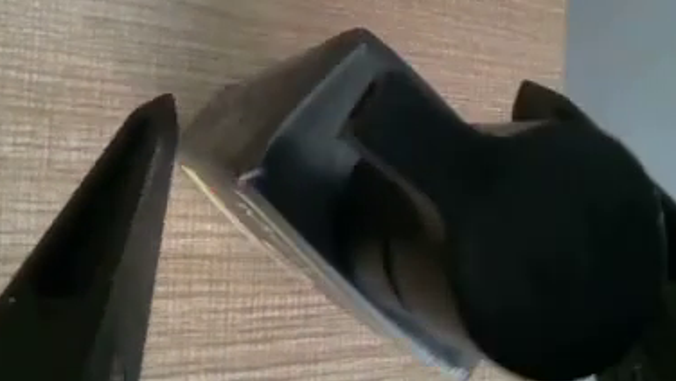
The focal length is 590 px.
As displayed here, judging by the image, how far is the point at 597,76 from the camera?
129.3 cm

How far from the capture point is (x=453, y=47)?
226 millimetres

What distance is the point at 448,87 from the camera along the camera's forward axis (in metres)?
0.23

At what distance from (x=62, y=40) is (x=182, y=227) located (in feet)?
0.22

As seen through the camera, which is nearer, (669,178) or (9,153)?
(9,153)

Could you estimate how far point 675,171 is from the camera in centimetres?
142.2

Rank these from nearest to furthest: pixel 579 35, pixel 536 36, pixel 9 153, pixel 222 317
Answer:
1. pixel 9 153
2. pixel 222 317
3. pixel 536 36
4. pixel 579 35

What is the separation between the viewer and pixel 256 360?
19.8 centimetres

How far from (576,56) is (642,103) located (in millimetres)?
229

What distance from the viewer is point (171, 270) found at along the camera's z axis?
184 millimetres

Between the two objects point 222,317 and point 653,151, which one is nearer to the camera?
point 222,317

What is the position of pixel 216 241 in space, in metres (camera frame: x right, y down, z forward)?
(-0.040, 0.016, 0.190)

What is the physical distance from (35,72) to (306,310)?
4.56 inches

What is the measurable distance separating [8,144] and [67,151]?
0.02 metres

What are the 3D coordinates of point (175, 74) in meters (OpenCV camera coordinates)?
(-0.052, -0.037, 0.180)

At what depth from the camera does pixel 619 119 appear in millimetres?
1328

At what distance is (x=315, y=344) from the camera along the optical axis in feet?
0.68

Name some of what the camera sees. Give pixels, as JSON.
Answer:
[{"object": "black handheld scanner", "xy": [441, 252]}]
